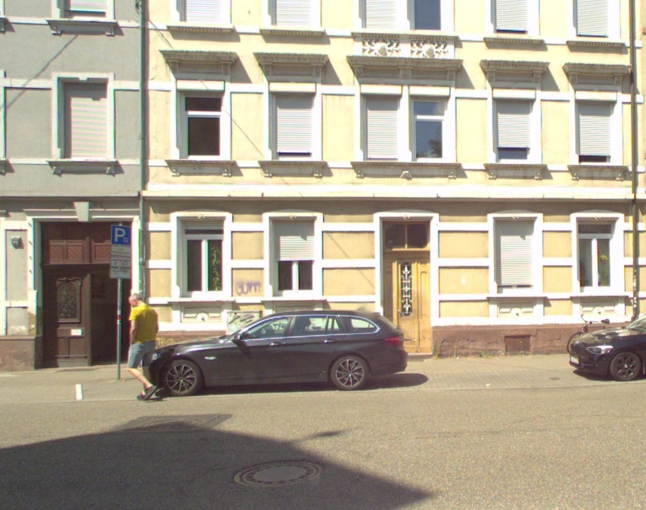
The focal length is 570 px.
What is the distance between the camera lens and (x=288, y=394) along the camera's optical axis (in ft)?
34.5

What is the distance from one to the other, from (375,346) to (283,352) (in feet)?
5.44

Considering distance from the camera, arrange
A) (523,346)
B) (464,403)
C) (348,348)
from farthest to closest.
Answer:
(523,346), (348,348), (464,403)

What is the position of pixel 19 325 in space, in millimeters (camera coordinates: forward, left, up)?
(16429, 7318, -1834)

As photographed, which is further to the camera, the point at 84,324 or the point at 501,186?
the point at 84,324

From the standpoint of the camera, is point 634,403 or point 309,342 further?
point 309,342

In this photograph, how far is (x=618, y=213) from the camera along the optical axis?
48.2 feet

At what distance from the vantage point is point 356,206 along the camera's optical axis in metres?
15.7

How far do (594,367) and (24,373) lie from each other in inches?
542

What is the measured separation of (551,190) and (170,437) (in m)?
11.9

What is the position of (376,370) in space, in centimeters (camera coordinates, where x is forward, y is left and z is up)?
(1052, -105, -212)

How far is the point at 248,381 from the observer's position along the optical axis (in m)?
10.7

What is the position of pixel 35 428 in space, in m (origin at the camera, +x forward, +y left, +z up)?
(8.47, 3.65, -2.30)

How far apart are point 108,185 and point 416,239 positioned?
385 inches

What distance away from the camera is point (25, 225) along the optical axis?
16603 mm

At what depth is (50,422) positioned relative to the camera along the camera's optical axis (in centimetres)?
879

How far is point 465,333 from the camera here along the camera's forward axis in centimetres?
1487

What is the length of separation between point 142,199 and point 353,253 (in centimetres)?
554

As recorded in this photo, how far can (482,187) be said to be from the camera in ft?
50.1

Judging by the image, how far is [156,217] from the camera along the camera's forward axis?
53.4ft

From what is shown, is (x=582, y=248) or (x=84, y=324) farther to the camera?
(x=84, y=324)

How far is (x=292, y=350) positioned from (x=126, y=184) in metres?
8.01

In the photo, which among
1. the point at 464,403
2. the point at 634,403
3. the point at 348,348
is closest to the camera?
the point at 634,403
